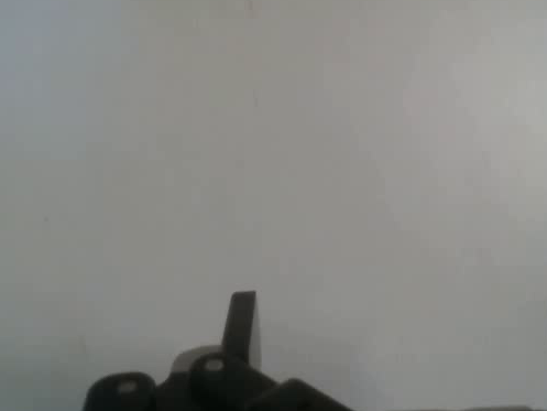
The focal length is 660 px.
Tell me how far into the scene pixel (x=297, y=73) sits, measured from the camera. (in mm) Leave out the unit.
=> 331
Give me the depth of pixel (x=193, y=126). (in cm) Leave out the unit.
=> 33.1
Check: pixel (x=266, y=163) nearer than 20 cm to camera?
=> no
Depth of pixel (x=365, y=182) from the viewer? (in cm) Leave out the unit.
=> 32.7
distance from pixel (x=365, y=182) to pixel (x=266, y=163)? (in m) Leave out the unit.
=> 0.050
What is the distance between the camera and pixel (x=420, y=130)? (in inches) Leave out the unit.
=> 12.9
